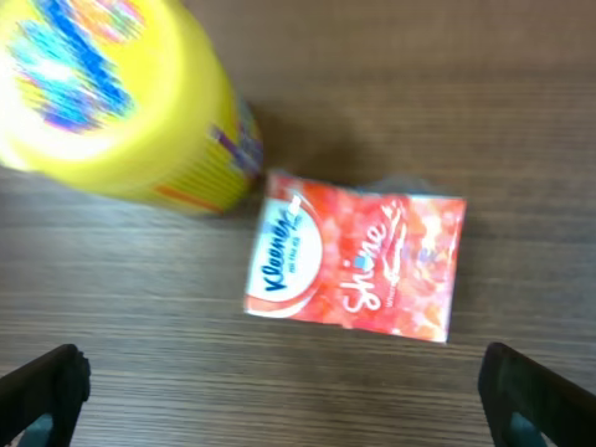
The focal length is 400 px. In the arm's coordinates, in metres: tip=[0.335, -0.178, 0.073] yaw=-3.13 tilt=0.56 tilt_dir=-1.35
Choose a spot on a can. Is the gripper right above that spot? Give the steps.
Can: pixel (107, 109)
Spot straight below the gripper: (304, 319)
Error right in the image ~ -0.037 m
Error up in the image ~ 0.058 m
Image right, in the arm's axes = (cos(yaw), sin(yaw)) = (cos(-3.13), sin(-3.13)) = (-1.000, -0.012)
Image up, in the arm's axes = (-sin(yaw), cos(yaw)) = (0.012, -1.000)
Move = error right * image right + error up * image up = -0.037 * (-1.000, -0.012) + 0.058 * (0.012, -1.000) = (0.038, -0.058) m
New position = tip + move = (0.335, -0.178) + (0.038, -0.058) = (0.373, -0.236) m
Length of the move = sqrt(0.038**2 + (-0.058)**2) = 0.069 m
Lined up (within 0.02 m)? 0.069 >= 0.02, so no
